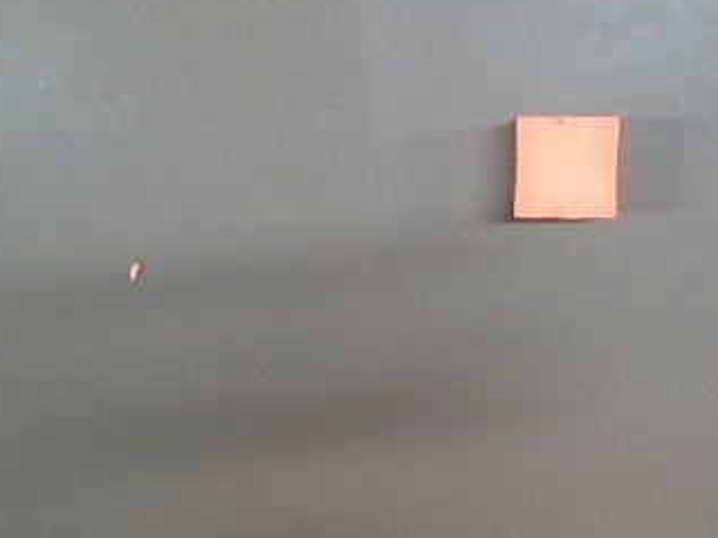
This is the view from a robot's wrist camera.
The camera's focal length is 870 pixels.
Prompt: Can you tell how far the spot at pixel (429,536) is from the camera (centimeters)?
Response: approximately 63.4 cm

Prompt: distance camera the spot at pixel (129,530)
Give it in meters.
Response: approximately 0.684 m

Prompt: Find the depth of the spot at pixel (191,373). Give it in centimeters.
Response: approximately 64.8 cm

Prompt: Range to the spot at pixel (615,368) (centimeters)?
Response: approximately 58.2 cm

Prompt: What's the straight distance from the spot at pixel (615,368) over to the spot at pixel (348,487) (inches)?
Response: approximately 8.4 in

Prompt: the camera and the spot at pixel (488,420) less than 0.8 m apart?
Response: yes

